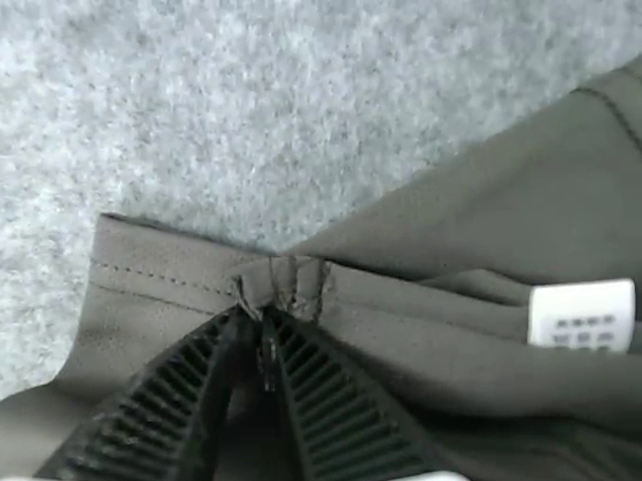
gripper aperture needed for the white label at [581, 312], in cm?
1.5 centimeters
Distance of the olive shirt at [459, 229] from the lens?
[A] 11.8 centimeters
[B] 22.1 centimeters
[A] 11.8 centimeters
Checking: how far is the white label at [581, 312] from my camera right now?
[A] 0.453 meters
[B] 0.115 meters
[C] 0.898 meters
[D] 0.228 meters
[B] 0.115 meters
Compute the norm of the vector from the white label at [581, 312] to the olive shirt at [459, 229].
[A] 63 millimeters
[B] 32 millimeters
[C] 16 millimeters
[B] 32 millimeters
